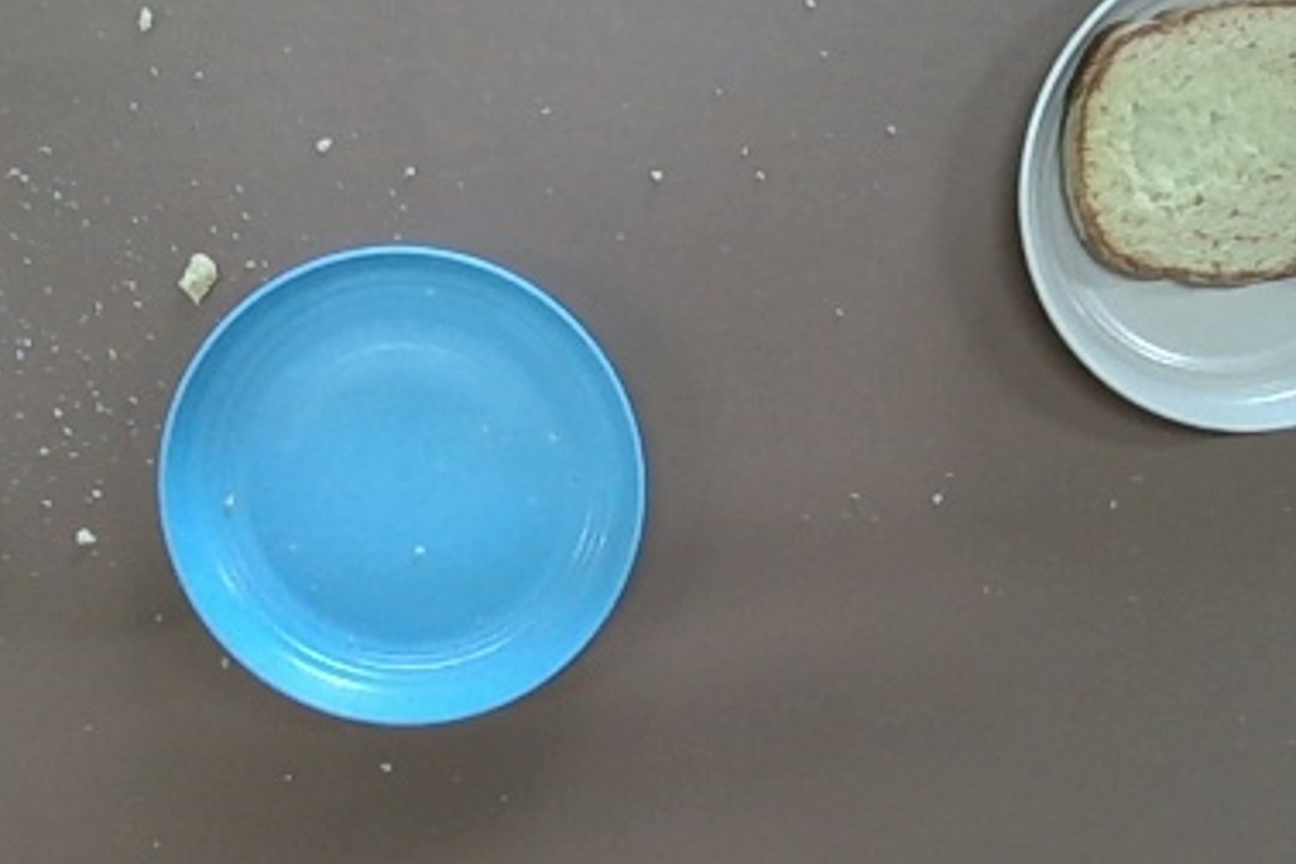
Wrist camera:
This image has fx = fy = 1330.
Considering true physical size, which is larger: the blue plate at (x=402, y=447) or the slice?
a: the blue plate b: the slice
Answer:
a
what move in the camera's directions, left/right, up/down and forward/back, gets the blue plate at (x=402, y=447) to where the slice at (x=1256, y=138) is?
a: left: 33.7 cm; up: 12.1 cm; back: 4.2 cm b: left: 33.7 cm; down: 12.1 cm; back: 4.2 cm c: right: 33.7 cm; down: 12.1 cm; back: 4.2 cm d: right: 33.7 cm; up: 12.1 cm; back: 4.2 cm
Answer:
d
